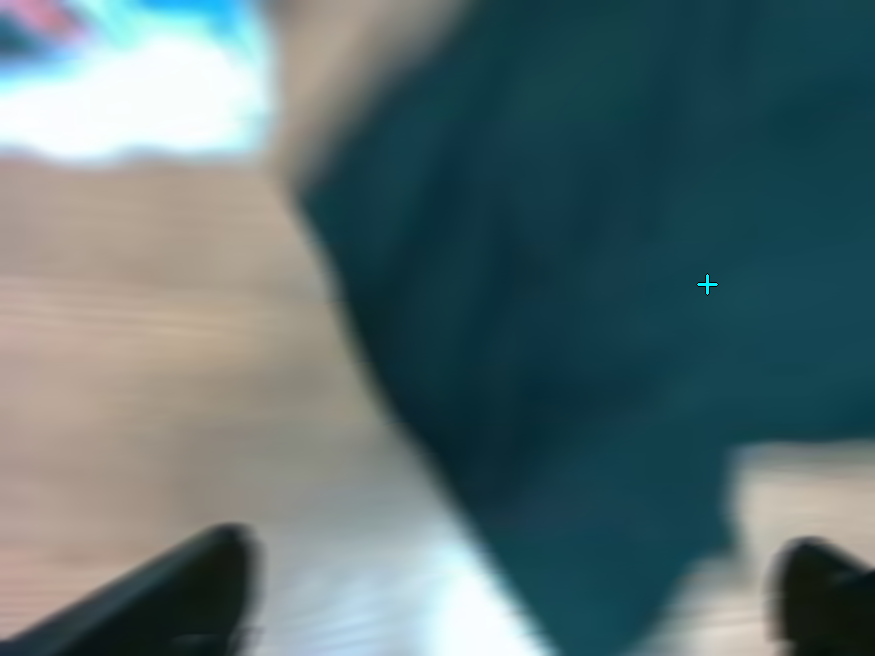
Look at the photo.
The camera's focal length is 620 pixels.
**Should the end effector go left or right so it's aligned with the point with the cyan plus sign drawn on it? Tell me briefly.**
From what I can see, right.

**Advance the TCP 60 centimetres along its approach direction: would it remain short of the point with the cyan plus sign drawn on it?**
No

